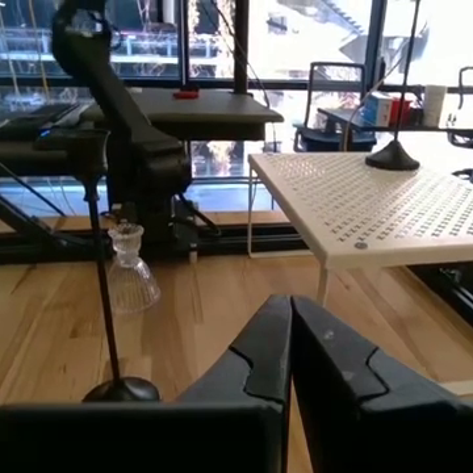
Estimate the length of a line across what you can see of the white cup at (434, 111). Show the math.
Physical size ≈ 21.0 cm
Opposite edges: (434, 86), (434, 126)
Size in the image = 126 − 86 = 40 px
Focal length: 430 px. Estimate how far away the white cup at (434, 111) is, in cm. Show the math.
Depth = focal length × physical size ÷ size in the image = 430 × 21.0 ÷ 40 = 225.8 cm
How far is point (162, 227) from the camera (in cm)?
60.5
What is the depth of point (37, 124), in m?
1.034
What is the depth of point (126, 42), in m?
3.091
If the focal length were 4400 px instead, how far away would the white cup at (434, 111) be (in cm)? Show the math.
Depth = focal length × physical size ÷ size in the image = 4400 × 21.0 ÷ 40 = 2310.0 cm
